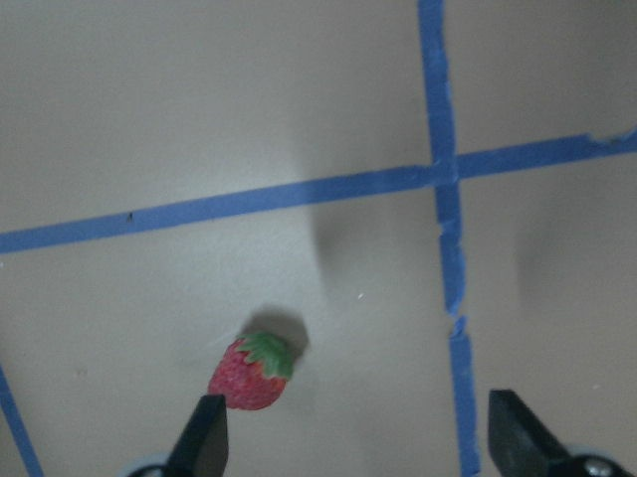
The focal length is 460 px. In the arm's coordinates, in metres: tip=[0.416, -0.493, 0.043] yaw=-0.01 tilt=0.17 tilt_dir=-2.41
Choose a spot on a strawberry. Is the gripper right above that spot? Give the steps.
Strawberry: at (253, 373)
Where the gripper would land: (362, 343)
Offset right in the picture ≈ -0.046 m
Offset up in the picture ≈ -0.008 m
Picture right, in the arm's axes = (cos(yaw), sin(yaw)) = (cos(-0.01), sin(-0.01)) = (1.000, -0.010)
Picture up, in the arm's axes = (-sin(yaw), cos(yaw)) = (0.010, 1.000)
Move = offset right × picture right + offset up × picture up = -0.046 × (1.000, -0.010) + (-0.008) × (0.010, 1.000) = (-0.046, -0.008) m
Goal = tip + move = (0.416, -0.493) + (-0.046, -0.008) = (0.370, -0.501) m
Length of the move = √((-0.046)² + (-0.008)²) = 0.047 m
Lined up (within 0.02 m)? 0.047 ≥ 0.02, so no
